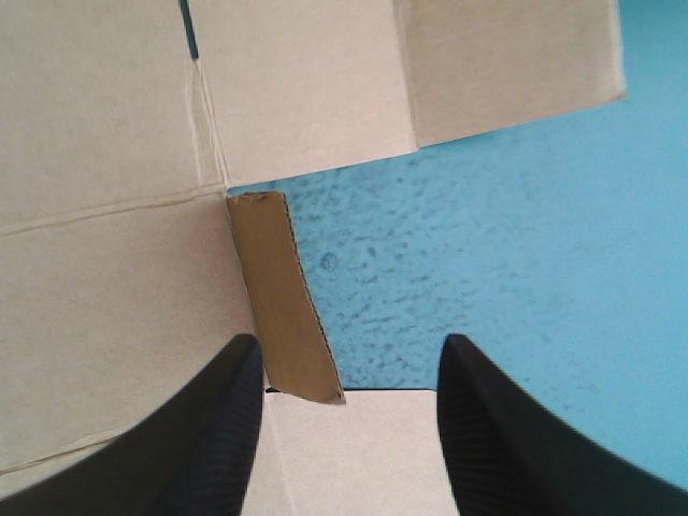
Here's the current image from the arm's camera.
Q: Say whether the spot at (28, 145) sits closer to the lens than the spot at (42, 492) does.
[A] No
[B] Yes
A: A
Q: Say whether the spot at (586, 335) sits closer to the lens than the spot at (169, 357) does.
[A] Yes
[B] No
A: B
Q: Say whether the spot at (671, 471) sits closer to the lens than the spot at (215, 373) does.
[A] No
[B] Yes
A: A
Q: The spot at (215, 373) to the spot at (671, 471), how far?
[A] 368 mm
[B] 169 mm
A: A
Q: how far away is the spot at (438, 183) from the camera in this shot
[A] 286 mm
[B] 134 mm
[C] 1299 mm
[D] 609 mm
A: A
